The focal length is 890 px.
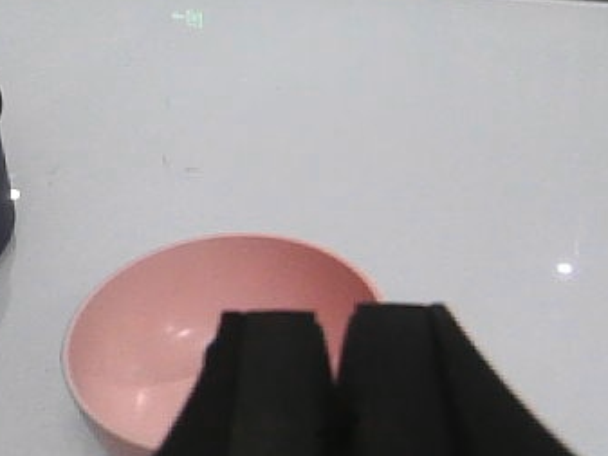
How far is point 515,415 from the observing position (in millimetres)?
90

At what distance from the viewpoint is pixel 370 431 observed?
0.306 feet

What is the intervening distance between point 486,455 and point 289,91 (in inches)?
24.45

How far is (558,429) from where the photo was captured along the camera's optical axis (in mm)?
403

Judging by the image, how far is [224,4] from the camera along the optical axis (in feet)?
2.795

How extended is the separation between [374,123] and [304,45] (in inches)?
6.05

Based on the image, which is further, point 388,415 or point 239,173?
point 239,173

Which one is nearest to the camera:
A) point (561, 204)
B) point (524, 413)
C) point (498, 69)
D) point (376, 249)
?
point (524, 413)

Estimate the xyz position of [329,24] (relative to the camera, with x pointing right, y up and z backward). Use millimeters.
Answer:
(23, 188, -807)

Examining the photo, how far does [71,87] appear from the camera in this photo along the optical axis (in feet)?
2.313

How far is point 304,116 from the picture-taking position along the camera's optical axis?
656 millimetres

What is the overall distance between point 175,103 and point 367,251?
0.778 feet

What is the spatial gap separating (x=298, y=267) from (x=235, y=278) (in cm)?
3.2

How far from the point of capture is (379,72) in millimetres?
715

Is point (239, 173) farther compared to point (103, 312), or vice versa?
point (239, 173)

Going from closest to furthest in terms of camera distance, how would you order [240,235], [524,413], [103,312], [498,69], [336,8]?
[524,413] → [103,312] → [240,235] → [498,69] → [336,8]

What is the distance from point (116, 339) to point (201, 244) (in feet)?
0.192

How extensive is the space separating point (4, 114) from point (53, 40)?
144mm

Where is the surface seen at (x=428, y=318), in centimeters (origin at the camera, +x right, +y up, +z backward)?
(1.6, -1.1, -11.2)

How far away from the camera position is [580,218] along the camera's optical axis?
21.14 inches

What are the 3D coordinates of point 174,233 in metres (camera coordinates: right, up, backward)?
(-0.077, -0.003, -0.533)

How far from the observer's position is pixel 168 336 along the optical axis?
16.57 inches

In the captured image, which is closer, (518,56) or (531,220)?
(531,220)
